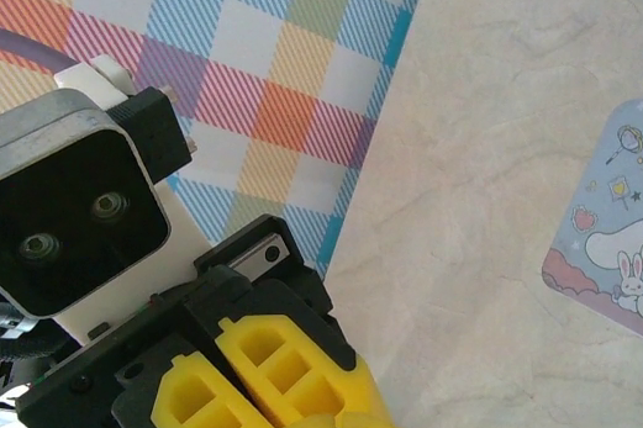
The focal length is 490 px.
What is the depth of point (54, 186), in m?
0.107
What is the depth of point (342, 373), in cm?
12.1
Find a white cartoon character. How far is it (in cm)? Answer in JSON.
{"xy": [630, 290], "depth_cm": 27.9}
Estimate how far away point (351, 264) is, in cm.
72.4
